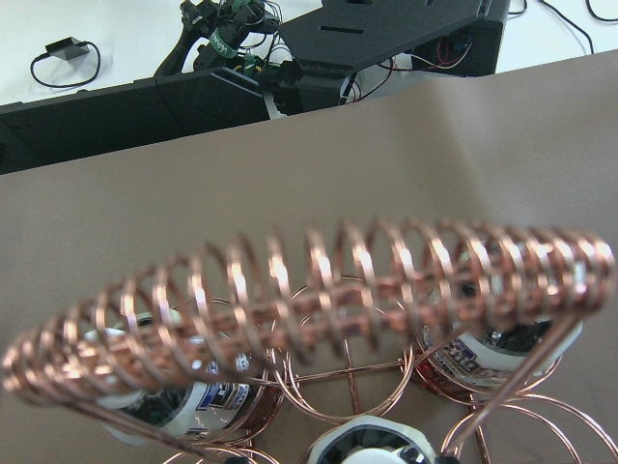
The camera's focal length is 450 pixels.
> Does the camera see the spot at pixel column 154, row 294 at a greater distance than the spot at pixel column 390, row 222?
No.
> How far back from the lens is the spot at pixel column 191, row 129 in inches?
21.4
> Is the spot at pixel column 287, row 362 at less than 30 inches from the camera?
Yes.
> Please report the distance between the lens and the spot at pixel column 13, row 315. I need it in inches.
17.1
> From the camera, how far is the spot at pixel column 31, row 87 in inches?
28.9
> Find the depth of the spot at pixel column 17, row 220. I need it in inches.
19.1
